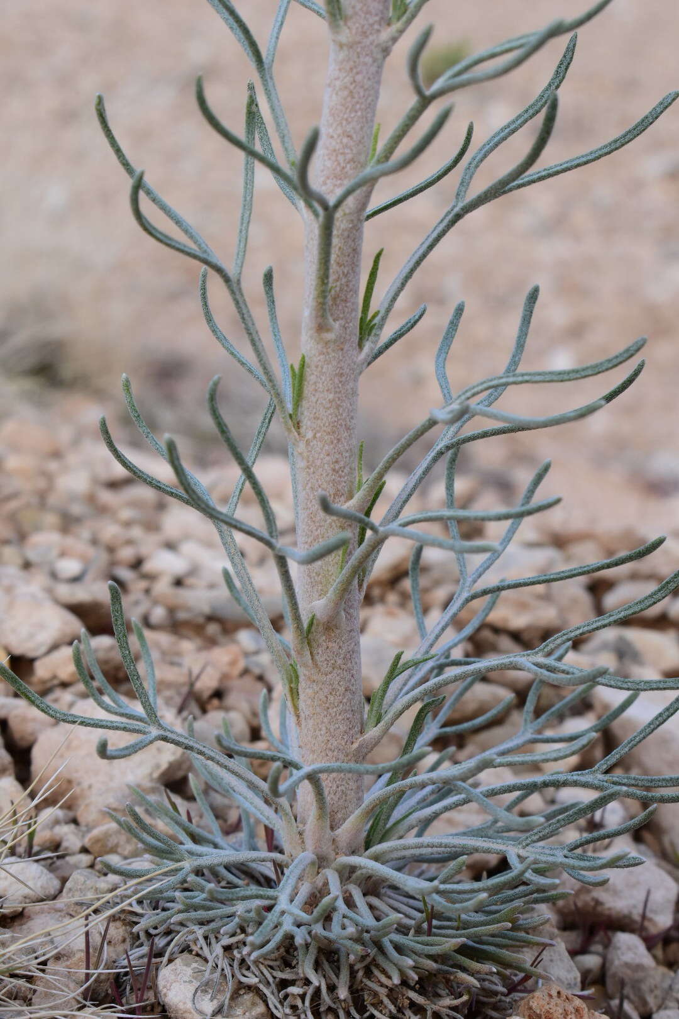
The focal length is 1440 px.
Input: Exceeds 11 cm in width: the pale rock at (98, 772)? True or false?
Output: false
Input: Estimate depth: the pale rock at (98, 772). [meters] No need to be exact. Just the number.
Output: 0.47
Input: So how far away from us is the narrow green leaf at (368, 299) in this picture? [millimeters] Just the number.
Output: 368
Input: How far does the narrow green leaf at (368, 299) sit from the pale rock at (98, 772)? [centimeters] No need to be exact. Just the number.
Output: 19
